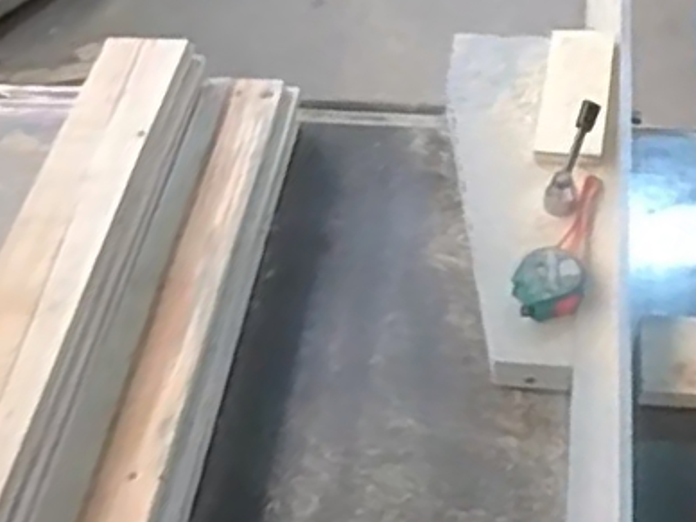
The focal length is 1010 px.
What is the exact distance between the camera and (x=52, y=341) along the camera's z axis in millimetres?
783

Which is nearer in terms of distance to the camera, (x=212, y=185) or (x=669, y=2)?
(x=212, y=185)

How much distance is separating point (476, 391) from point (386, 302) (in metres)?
0.13

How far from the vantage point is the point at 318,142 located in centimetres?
109.1

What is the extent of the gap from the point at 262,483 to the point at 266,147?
13.25 inches

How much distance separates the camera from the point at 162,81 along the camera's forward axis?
961 mm

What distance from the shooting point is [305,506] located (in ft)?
2.77

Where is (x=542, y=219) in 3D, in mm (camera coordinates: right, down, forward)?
(193, -41, 989)

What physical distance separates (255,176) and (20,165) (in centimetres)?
24.8

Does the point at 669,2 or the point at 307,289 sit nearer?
the point at 307,289

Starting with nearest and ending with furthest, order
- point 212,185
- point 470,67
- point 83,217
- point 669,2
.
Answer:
point 83,217 → point 212,185 → point 470,67 → point 669,2

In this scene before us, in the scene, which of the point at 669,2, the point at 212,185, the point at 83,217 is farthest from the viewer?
the point at 669,2

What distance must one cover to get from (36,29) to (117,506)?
55.25 inches

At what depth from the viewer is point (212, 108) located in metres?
1.01

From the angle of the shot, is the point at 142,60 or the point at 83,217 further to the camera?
the point at 142,60

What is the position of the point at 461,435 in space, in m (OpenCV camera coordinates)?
(0.102, 0.155, 0.894)

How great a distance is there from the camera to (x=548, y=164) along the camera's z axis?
101.9 centimetres

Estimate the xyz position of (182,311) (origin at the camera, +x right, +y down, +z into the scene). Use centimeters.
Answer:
(-14.0, 4.3, 87.2)

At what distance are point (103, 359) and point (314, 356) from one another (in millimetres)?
204

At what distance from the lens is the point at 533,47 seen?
1.13 meters

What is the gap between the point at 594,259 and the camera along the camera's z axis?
943 mm

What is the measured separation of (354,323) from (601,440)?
10.64 inches

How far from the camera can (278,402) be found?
0.90 m
